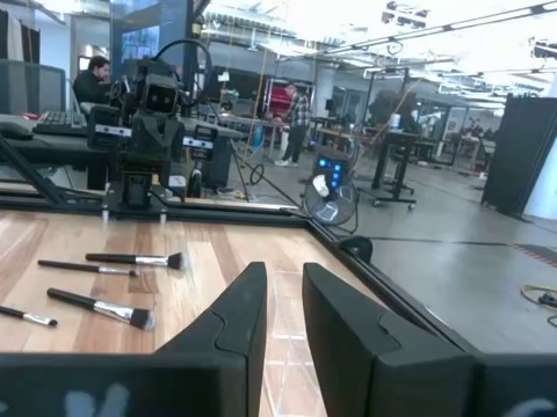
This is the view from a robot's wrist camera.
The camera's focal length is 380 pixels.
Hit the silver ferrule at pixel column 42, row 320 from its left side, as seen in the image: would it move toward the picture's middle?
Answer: Yes.
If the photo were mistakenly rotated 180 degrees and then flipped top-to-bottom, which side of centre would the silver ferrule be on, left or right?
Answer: Right.
